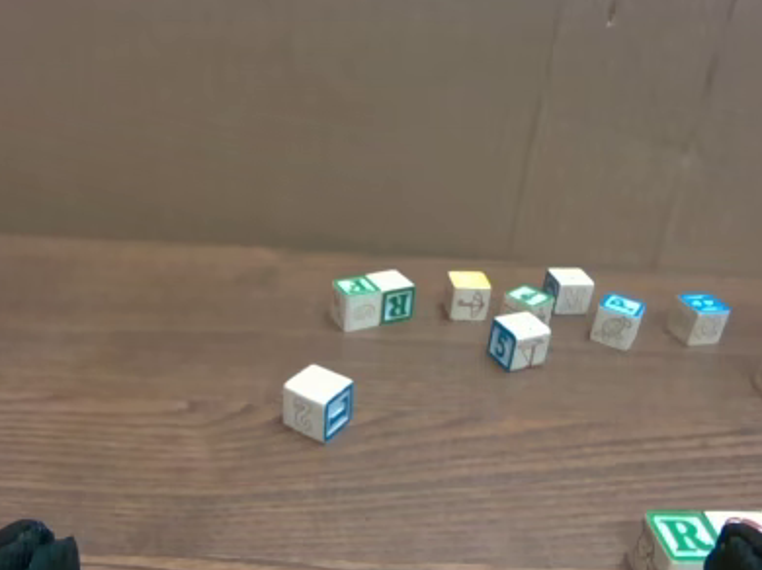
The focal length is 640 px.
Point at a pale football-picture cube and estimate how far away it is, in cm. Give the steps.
Position in the image: (319, 393)
Endpoints: (286, 386), (351, 419)
Span in the image = sqrt((351 - 286)^2 + (419 - 386)^2) = 73 px
Physical span ≈ 4.4 cm
Distance from the camera = focal length * physical span / span in the image = 640 * 4.4 / 73 = 38.6 cm
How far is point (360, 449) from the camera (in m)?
0.37
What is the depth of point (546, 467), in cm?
36.6
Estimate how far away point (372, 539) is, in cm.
31.2
